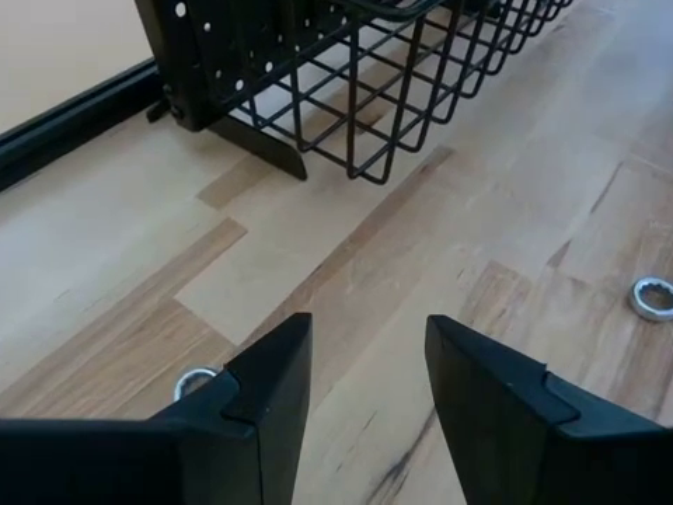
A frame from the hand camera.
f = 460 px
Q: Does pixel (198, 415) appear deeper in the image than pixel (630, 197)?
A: No.
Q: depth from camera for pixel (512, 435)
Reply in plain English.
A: Pixel (512, 435) sits about 0.07 m away.
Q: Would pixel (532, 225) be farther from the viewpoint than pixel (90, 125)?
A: No.
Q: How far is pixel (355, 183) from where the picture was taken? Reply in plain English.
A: Roughly 0.27 m from the viewpoint.
